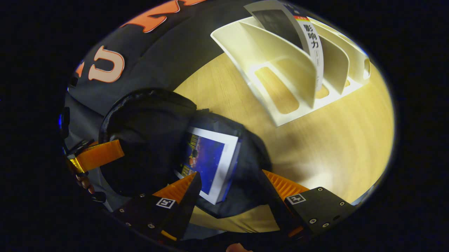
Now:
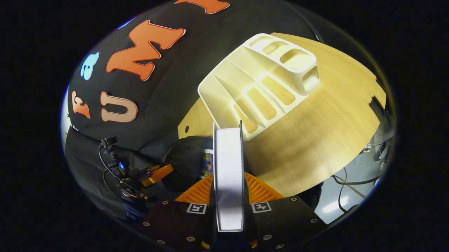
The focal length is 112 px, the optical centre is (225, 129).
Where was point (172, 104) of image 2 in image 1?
[167, 67]
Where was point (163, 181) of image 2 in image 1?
[101, 170]
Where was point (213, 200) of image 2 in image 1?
on the gripper
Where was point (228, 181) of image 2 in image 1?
moved
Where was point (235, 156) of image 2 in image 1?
moved
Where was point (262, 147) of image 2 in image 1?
[300, 144]
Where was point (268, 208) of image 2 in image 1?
on the gripper
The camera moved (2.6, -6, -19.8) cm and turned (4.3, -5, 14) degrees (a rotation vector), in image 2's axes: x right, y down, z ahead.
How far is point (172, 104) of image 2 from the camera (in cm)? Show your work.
Same point in image 1: (167, 67)
Lens distortion: too large to triangulate
Estimated depth ≈ 68.9 cm
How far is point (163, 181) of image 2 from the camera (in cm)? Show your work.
Same point in image 1: (101, 170)
Lens distortion: too large to triangulate
Estimated depth ≈ 28.5 cm
